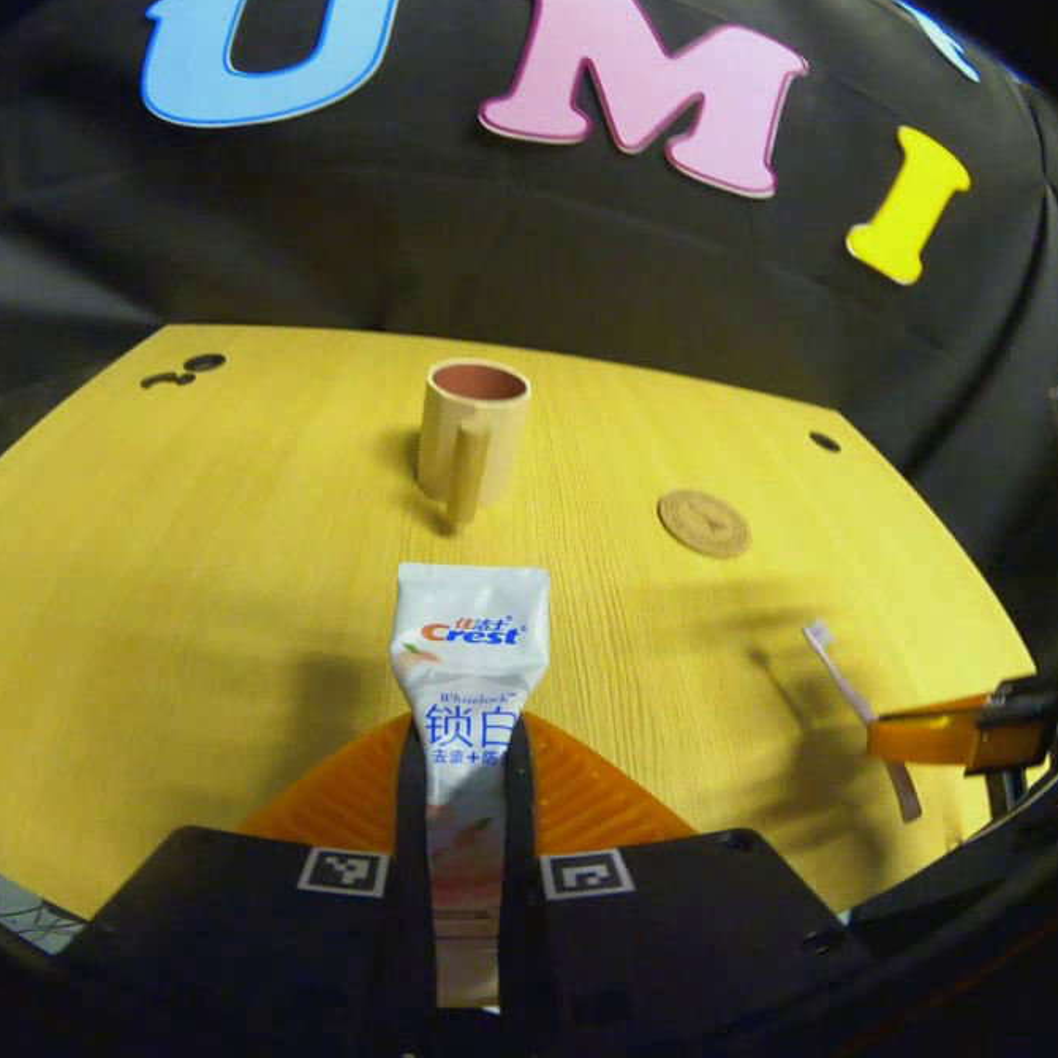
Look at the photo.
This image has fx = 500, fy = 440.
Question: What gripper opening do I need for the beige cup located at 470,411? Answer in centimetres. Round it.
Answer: 7 cm.

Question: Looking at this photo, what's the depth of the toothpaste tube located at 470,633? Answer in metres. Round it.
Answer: 0.14 m.

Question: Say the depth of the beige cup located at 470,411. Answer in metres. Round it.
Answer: 0.34 m.

